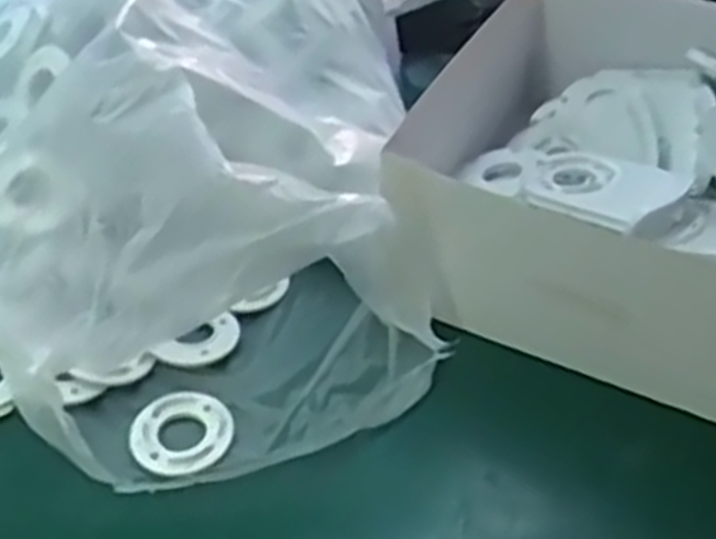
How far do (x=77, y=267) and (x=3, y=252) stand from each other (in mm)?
35

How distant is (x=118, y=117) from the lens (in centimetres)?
43.2

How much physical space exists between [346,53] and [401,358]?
0.168 metres

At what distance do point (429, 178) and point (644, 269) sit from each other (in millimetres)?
98

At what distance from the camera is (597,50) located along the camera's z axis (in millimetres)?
606

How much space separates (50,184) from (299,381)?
149 mm

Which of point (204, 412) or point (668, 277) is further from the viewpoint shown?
point (204, 412)

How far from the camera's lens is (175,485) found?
43.3cm

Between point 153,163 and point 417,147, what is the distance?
0.185 metres

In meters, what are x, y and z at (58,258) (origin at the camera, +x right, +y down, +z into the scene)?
(-0.139, -0.005, 0.477)

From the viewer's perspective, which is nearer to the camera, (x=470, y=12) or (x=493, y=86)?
(x=493, y=86)

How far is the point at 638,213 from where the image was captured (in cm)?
46.8

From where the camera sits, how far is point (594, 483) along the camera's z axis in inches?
17.58

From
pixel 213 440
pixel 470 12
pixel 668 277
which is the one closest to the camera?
pixel 668 277

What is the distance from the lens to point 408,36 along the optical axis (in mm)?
689

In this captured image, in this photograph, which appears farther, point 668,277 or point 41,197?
point 41,197

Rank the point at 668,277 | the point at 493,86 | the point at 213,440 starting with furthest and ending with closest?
the point at 493,86, the point at 213,440, the point at 668,277

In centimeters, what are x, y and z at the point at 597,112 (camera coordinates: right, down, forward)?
(13.2, -8.6, 55.5)

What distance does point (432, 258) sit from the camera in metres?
0.475

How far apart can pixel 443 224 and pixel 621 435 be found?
0.126m

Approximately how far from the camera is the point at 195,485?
1.420 feet

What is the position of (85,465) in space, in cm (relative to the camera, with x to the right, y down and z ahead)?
(-11.4, 8.2, 43.2)

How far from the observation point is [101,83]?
0.445 metres
